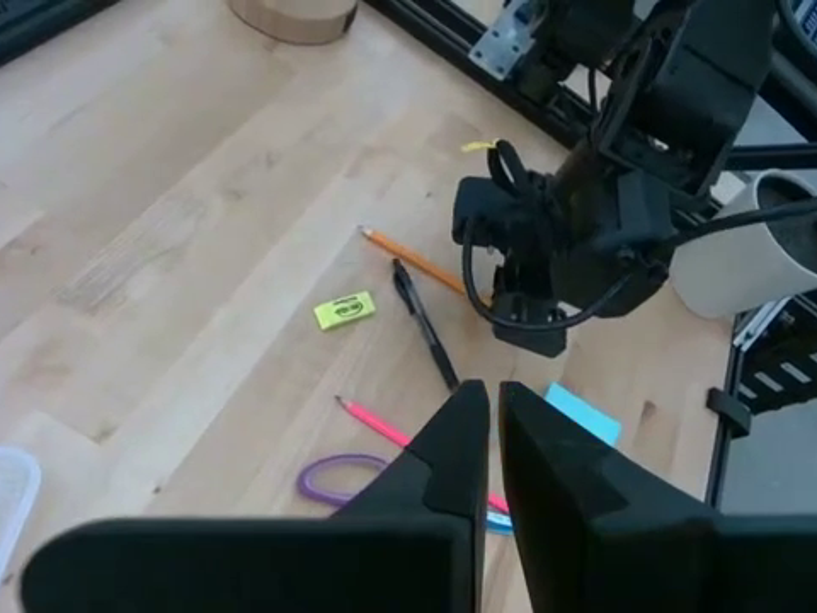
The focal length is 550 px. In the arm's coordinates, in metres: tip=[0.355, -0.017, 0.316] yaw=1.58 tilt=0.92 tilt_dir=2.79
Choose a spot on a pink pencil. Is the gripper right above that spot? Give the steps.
Pink pencil: at (356, 409)
Where the gripper would land: (263, 548)
Error right in the image ≈ 0.055 m
Error up in the image ≈ 0.101 m
Image right, in the arm's axes = (cos(yaw), sin(yaw)) = (cos(1.58), sin(1.58)) = (-0.009, 1.000)
Image up, in the arm's axes = (-sin(yaw), cos(yaw)) = (-1.000, -0.009)
Move = error right × image right + error up × image up = 0.055 × (-0.009, 1.000) + 0.101 × (-1.000, -0.009) = (-0.101, 0.054) m
New position = tip + move = (0.355, -0.017) + (-0.101, 0.054) = (0.254, 0.037) m
Distance to move = √((-0.101)² + 0.054²) = 0.115 m
Lined up (within 0.02 m)? 0.115 ≥ 0.02, so no
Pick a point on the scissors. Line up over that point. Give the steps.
Scissors: at (363, 462)
Where the gripper would land: (263, 548)
Error right in the image ≈ 0.064 m
Error up in the image ≈ 0.062 m
Image right, in the arm's axes = (cos(yaw), sin(yaw)) = (cos(1.58), sin(1.58)) = (-0.009, 1.000)
Image up, in the arm's axes = (-sin(yaw), cos(yaw)) = (-1.000, -0.009)
Move = error right × image right + error up × image up = 0.064 × (-0.009, 1.000) + 0.062 × (-1.000, -0.009) = (-0.063, 0.063) m
New position = tip + move = (0.355, -0.017) + (-0.063, 0.063) = (0.292, 0.046) m
Distance to move = √((-0.063)² + 0.063²) = 0.089 m
Lined up to begin with (within 0.02 m)? 0.089 ≥ 0.02, so no
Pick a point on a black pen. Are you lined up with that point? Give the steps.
Black pen: at (404, 286)
Where the gripper would land: (263, 548)
Error right in the image ≈ 0.088 m
Error up in the image ≈ 0.217 m
Image right, in the arm's axes = (cos(yaw), sin(yaw)) = (cos(1.58), sin(1.58)) = (-0.009, 1.000)
Image up, in the arm's axes = (-sin(yaw), cos(yaw)) = (-1.000, -0.009)
Move = error right × image right + error up × image up = 0.088 × (-0.009, 1.000) + 0.217 × (-1.000, -0.009) = (-0.218, 0.086) m
New position = tip + move = (0.355, -0.017) + (-0.218, 0.086) = (0.137, 0.069) m
Distance to move = √((-0.218)² + 0.086²) = 0.234 m
Lined up (within 0.02 m)? 0.234 ≥ 0.02, so no
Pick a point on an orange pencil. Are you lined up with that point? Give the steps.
Orange pencil: at (378, 239)
Where the gripper would land: (263, 548)
Error right in the image ≈ 0.062 m
Error up in the image ≈ 0.260 m
Image right, in the arm's axes = (cos(yaw), sin(yaw)) = (cos(1.58), sin(1.58)) = (-0.009, 1.000)
Image up, in the arm's axes = (-sin(yaw), cos(yaw)) = (-1.000, -0.009)
Move = error right × image right + error up × image up = 0.062 × (-0.009, 1.000) + 0.260 × (-1.000, -0.009) = (-0.261, 0.060) m
New position = tip + move = (0.355, -0.017) + (-0.261, 0.060) = (0.094, 0.043) m
Distance to move = √((-0.261)² + 0.060²) = 0.268 m
Lined up (within 0.02 m)? 0.268 ≥ 0.02, so no
